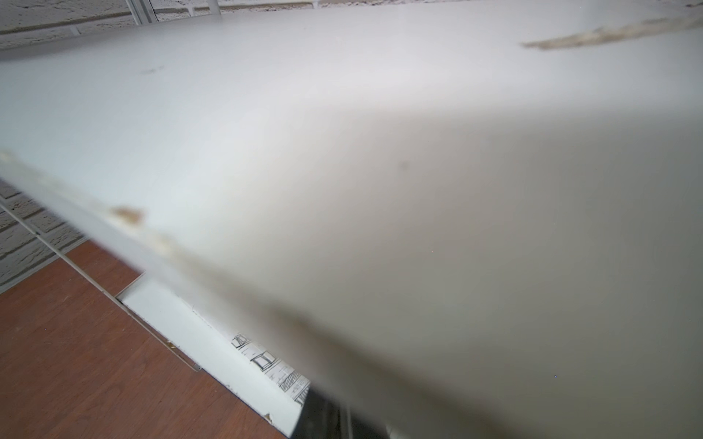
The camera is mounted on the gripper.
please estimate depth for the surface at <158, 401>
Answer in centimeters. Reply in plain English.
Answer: About 32.0 centimetres from the camera.
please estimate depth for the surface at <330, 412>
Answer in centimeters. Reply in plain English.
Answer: About 6.3 centimetres from the camera.
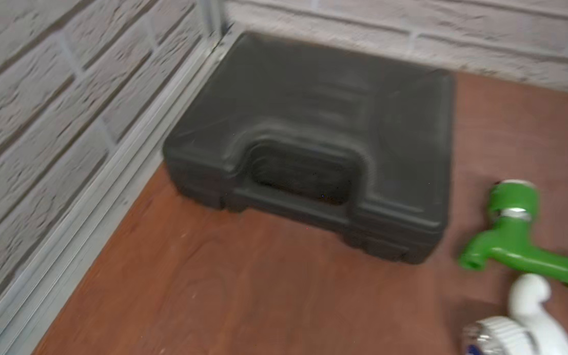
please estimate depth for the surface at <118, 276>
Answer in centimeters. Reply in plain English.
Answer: About 28.3 centimetres from the camera.
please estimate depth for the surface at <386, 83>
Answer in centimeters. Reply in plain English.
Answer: About 31.4 centimetres from the camera.
